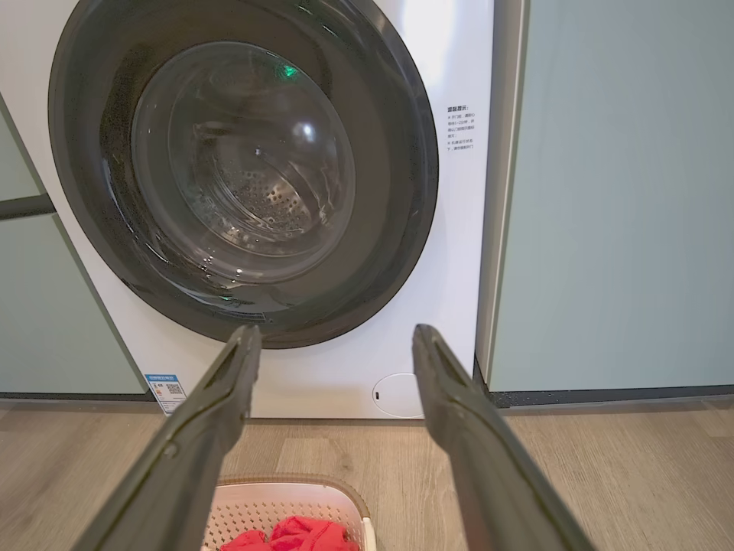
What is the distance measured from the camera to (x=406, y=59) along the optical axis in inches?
15.32

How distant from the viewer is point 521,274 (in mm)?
553

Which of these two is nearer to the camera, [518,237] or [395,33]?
[395,33]

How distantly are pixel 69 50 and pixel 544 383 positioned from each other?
2.660 feet

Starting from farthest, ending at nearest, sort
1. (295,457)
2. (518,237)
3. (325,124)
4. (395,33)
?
(295,457) → (518,237) → (325,124) → (395,33)

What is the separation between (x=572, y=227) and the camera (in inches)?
20.38

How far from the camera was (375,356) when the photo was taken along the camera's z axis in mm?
616

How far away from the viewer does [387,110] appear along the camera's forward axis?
1.347 feet

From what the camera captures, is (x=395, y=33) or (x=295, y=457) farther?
(x=295, y=457)

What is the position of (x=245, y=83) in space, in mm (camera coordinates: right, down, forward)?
(-145, -228, 435)

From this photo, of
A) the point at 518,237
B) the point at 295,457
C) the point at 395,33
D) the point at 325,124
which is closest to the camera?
the point at 395,33

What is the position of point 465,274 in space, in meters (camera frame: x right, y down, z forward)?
(0.135, -0.002, 0.539)

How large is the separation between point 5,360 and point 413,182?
2.899 feet

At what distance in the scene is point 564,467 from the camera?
622 millimetres

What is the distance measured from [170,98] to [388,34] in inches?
10.72

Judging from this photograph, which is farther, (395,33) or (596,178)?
(596,178)

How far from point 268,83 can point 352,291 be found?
0.280 m

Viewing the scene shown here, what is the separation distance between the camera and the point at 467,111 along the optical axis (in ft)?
1.439

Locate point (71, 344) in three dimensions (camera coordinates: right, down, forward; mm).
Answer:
(-559, 132, 661)

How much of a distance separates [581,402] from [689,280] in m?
0.293

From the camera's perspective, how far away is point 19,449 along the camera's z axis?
72.6 cm

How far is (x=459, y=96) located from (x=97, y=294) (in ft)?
2.044

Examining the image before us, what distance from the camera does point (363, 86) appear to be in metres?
0.403
